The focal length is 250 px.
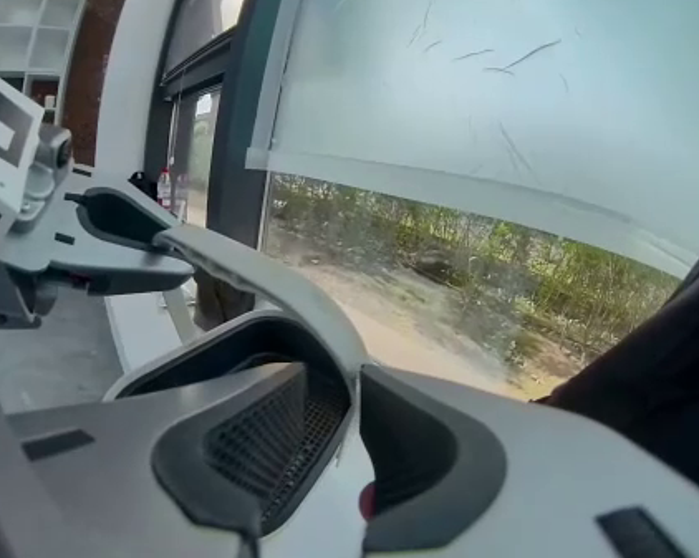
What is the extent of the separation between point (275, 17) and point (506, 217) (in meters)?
0.619

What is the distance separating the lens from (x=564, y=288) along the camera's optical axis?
0.936 feet

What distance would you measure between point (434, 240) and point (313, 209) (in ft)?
0.850

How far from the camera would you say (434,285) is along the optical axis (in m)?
0.399

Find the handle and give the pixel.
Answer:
(279, 293)

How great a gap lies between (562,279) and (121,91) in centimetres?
160.7

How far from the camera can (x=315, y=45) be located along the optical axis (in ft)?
1.273

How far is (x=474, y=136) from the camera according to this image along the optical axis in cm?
28.6

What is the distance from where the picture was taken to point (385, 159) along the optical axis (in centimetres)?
37.0

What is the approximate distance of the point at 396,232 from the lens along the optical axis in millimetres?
414

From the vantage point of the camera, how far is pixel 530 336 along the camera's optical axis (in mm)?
327

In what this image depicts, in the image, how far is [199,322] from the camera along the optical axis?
511mm

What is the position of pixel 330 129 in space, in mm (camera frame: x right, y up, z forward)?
(-34, 279, 418)

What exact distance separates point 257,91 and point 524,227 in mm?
568

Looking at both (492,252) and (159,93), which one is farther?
(159,93)

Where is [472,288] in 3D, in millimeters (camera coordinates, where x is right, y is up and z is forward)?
(187, -18, 363)

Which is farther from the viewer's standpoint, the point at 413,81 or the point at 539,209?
the point at 413,81

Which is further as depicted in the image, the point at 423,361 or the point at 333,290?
the point at 333,290
